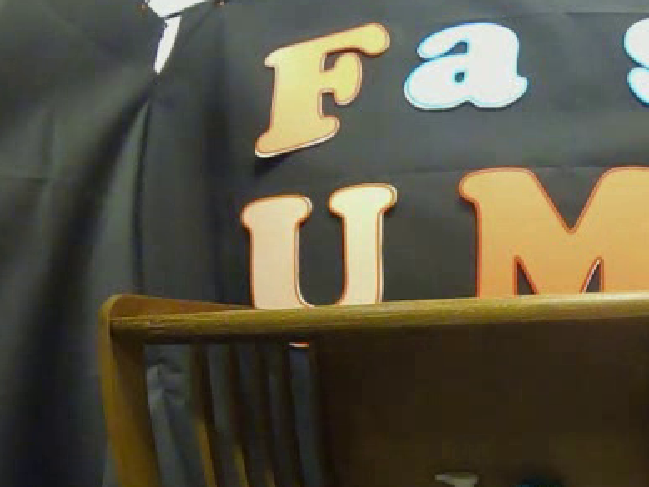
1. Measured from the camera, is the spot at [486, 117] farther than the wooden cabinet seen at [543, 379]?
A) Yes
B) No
A
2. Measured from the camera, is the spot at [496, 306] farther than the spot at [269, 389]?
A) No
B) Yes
A
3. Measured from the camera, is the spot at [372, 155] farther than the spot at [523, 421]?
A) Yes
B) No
A
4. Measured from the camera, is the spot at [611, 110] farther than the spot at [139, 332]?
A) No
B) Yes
B
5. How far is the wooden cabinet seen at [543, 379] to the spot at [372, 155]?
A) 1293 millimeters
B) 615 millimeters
B
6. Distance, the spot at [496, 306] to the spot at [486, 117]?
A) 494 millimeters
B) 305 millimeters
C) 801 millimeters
C
